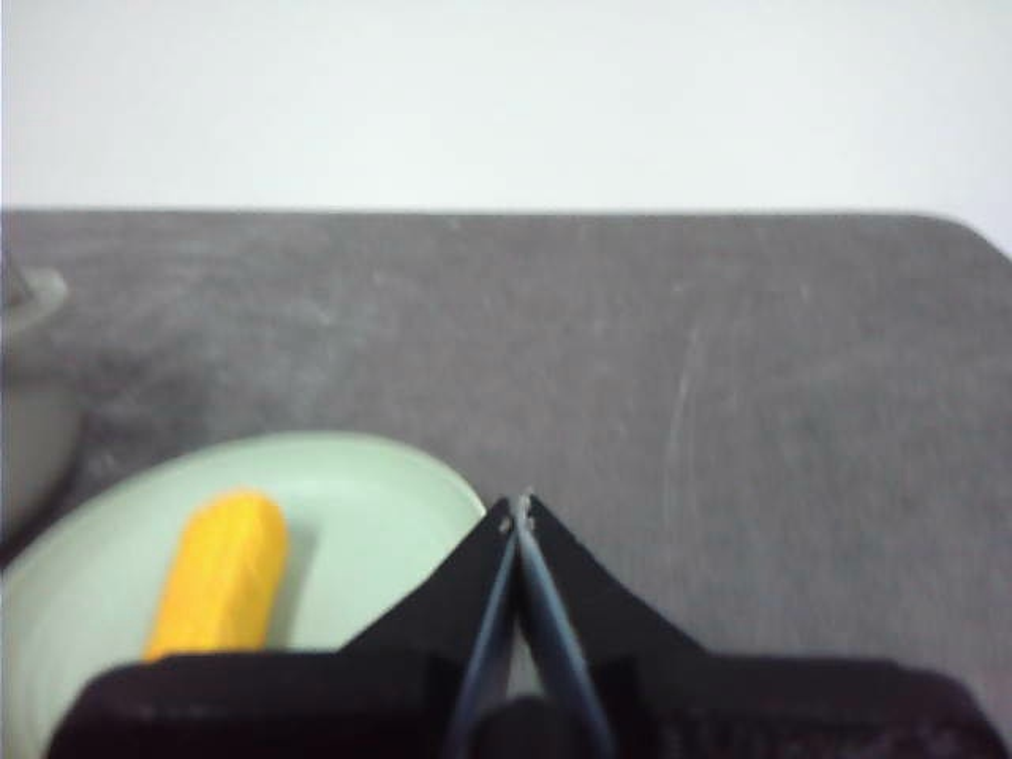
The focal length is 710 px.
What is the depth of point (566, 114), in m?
0.74
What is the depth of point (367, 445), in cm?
37.0
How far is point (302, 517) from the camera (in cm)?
35.2
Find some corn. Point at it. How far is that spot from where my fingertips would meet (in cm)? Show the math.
Where the fingertips would meet: at (517, 514), depth: about 13.4 cm
Corn: at (226, 571), depth: about 27.4 cm
Ahead = object depth - fingertip depth = 27.4 - 13.4 = 14.0 cm
Right of the fingertips: about -11.1 cm
Down from the fingertips: about 4.8 cm
Distance = sqrt(ahead^2 + right^2 + down^2) = sqrt(14.0^2 + (-11.1)^2 + 4.8^2) = 18.5 cm
